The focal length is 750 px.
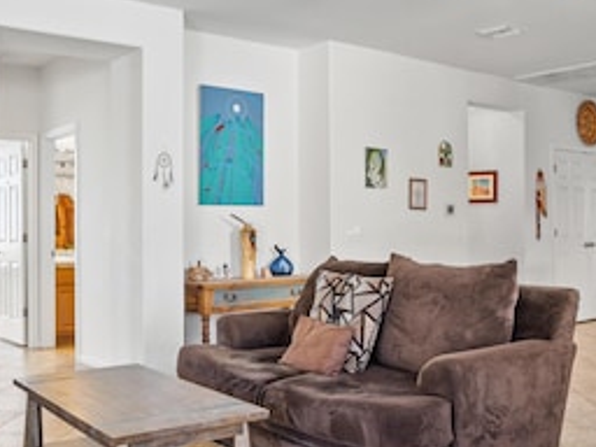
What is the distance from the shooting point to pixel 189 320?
5614mm

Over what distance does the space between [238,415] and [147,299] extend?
230 centimetres

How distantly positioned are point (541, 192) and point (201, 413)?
6203 millimetres

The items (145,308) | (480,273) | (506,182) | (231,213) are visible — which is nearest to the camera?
(480,273)

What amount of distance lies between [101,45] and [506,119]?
15.9 ft

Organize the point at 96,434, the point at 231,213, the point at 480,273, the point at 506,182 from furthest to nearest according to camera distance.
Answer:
the point at 506,182, the point at 231,213, the point at 480,273, the point at 96,434

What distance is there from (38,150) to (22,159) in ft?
0.72

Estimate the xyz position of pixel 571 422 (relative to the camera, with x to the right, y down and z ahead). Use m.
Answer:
(1.52, 1.11, 4.31)

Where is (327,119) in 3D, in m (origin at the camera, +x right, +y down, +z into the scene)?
(0.22, -0.83, 6.04)

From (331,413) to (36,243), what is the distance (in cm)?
463

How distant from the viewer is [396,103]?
258 inches

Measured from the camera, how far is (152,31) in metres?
4.91

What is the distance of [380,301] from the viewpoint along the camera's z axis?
367 cm

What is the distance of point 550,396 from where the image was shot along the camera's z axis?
10.7 feet

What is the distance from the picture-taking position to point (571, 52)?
6463 mm

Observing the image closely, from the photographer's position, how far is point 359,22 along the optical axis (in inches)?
214

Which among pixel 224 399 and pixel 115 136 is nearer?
pixel 224 399

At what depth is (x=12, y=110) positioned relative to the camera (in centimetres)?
660

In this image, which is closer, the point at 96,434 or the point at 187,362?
the point at 96,434

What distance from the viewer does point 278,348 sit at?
4.06 m

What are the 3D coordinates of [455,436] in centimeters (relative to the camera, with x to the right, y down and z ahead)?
(59, 80, 289)

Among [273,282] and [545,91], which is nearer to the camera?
[273,282]

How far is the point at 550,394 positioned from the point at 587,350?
12.6ft
